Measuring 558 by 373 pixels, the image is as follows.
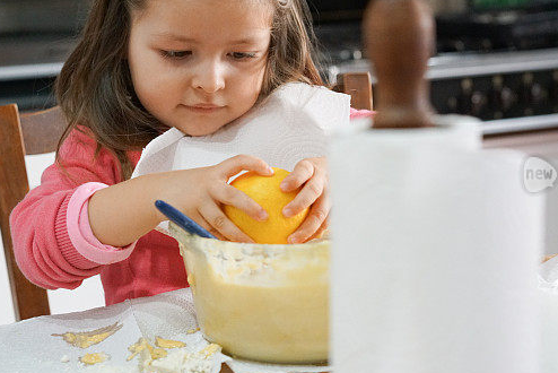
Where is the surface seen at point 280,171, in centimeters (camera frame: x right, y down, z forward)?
(0, -1, 83)

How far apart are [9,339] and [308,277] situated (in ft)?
0.91

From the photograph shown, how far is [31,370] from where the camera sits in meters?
0.75

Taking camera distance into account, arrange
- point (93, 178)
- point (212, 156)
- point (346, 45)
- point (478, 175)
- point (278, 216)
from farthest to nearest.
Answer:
point (346, 45), point (93, 178), point (212, 156), point (278, 216), point (478, 175)

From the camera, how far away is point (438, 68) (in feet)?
7.10

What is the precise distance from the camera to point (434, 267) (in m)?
0.38

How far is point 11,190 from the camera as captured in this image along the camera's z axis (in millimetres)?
1149

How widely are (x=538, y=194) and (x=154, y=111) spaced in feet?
2.49

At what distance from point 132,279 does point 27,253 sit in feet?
0.77

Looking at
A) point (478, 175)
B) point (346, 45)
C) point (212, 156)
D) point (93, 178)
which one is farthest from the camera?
point (346, 45)

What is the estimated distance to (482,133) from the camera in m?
2.24

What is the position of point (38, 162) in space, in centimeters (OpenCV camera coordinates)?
(-32, -3, 129)

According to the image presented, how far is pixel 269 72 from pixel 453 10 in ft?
5.38

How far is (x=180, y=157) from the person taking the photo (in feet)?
3.14

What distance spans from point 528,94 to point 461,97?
0.58 feet

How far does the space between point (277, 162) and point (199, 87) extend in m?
0.13

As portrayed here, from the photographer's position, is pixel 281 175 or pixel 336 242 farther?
pixel 281 175

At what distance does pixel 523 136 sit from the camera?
225cm

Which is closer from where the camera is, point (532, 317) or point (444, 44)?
point (532, 317)

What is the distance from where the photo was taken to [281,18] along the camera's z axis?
3.80 feet

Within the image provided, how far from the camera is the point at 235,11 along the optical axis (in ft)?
3.42

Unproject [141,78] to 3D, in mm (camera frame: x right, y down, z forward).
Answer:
(-155, -122, 1089)

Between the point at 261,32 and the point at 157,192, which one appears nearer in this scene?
the point at 157,192
